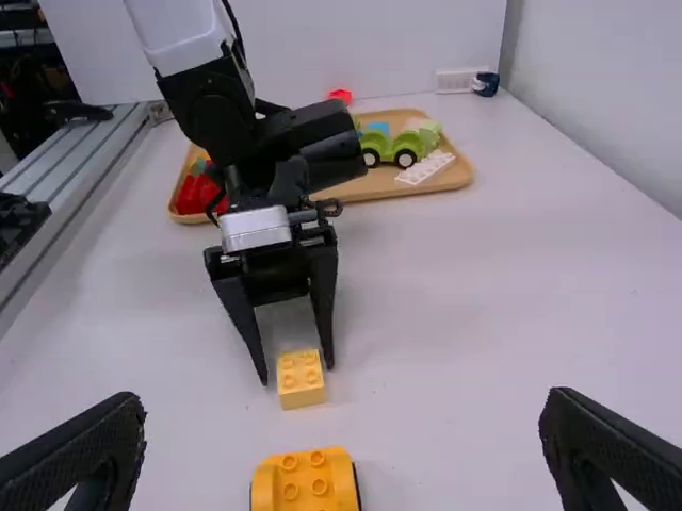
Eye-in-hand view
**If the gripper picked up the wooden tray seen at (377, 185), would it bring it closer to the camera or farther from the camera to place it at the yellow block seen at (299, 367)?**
closer

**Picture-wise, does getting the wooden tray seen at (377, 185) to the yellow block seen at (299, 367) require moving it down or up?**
down

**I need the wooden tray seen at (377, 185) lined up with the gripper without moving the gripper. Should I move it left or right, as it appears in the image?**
left

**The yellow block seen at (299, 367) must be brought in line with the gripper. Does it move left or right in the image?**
right

